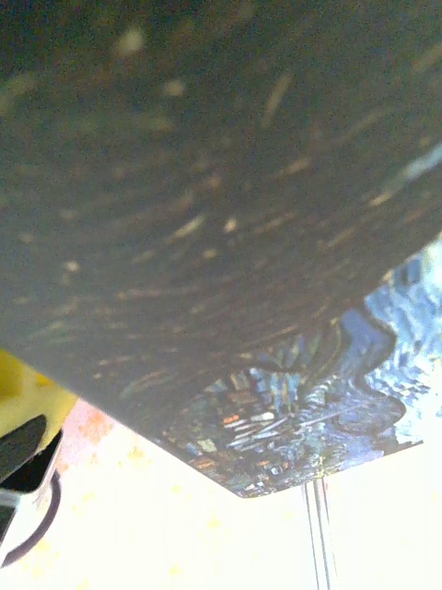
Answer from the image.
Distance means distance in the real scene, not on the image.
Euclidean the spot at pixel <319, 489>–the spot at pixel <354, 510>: 8.4 centimetres
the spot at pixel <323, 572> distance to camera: 63.8 centimetres
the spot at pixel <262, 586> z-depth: 62.6 centimetres
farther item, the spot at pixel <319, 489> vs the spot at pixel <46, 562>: The spot at pixel <319, 489>
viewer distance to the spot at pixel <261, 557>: 64.2 centimetres
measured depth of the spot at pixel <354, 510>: 60.9 centimetres
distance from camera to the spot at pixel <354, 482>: 61.3 centimetres
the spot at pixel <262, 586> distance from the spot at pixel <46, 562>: 36.4 centimetres
